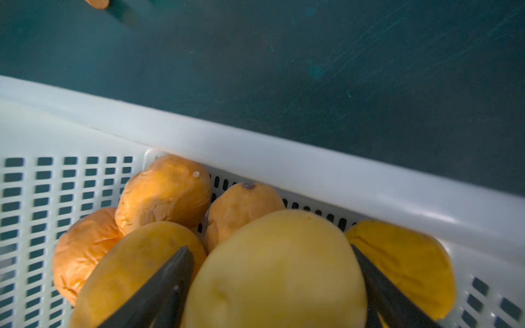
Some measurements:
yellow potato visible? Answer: Yes.
